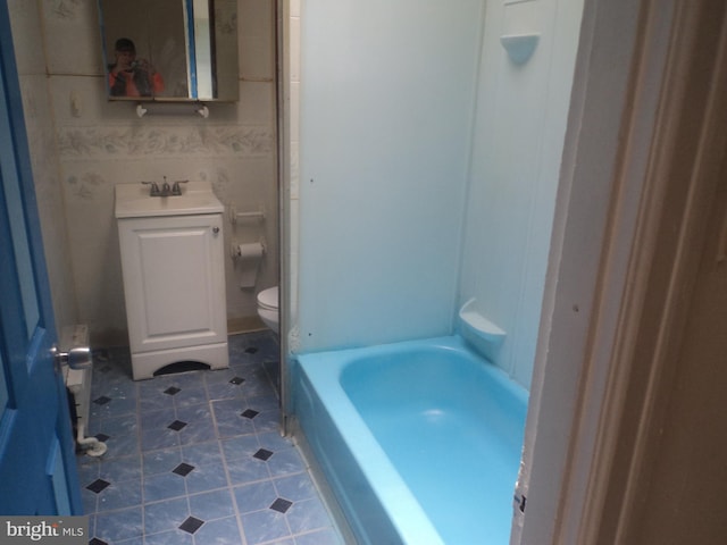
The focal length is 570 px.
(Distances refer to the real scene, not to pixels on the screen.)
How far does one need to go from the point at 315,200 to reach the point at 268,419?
1.06 m

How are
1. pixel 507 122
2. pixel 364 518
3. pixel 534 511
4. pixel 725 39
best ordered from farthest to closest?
pixel 507 122 > pixel 364 518 > pixel 534 511 > pixel 725 39

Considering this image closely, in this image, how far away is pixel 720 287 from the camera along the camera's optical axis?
1.95 feet

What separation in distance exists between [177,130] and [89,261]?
0.86 m

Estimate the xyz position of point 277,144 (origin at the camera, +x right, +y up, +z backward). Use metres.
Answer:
(-0.32, 0.48, -2.15)

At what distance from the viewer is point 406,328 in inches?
102

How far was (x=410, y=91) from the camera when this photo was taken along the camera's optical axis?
7.37ft

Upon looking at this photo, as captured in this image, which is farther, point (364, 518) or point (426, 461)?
point (426, 461)

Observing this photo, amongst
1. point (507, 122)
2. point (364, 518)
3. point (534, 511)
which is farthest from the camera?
point (507, 122)

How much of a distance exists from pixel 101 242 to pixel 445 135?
6.37ft

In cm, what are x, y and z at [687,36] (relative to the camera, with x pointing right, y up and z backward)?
(28, 20, -50)

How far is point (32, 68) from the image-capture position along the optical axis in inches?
91.0

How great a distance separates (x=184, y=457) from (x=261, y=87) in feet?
6.43

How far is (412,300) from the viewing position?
2.55 m

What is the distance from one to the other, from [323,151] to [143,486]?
1.45 metres

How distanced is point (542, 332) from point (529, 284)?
4.79ft

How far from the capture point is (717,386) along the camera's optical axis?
25.5 inches

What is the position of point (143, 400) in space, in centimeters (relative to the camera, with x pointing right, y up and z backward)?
(-106, -61, -275)

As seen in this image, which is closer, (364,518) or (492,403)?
(364,518)

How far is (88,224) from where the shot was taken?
3.02 metres

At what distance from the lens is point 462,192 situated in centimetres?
246

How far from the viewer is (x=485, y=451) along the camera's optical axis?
2258mm

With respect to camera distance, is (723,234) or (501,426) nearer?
(723,234)
